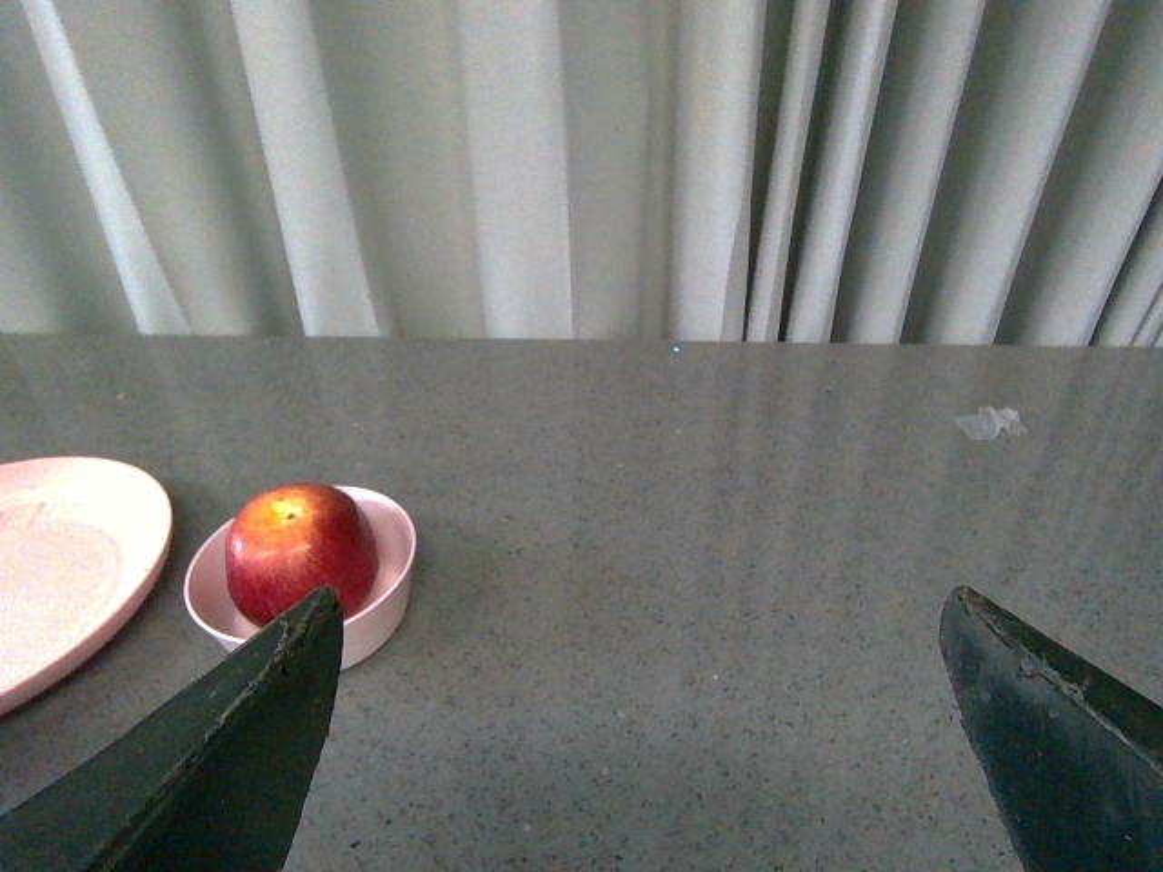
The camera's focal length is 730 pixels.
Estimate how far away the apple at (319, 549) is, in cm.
34.8
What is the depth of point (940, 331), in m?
0.697
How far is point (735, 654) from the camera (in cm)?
38.3
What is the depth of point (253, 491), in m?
0.501
